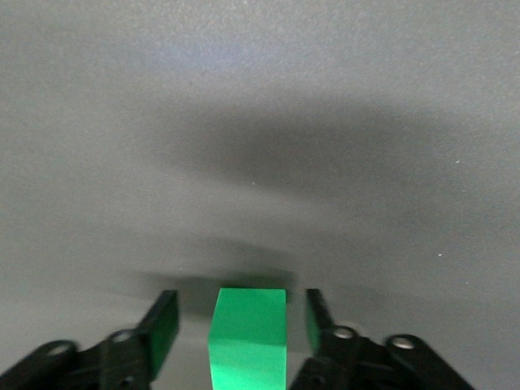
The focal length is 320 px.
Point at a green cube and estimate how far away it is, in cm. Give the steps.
Location: (249, 337)
Edge pixels: (208, 338), (286, 338)
Size in the image = 286 - 208 = 78 px
Real size: about 3.3 cm
Depth = focal length * real size / size in the image = 320 * 3.3 / 78 = 13.5 cm
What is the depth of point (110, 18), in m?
0.119
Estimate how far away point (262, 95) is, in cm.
12.7
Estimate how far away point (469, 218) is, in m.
0.144
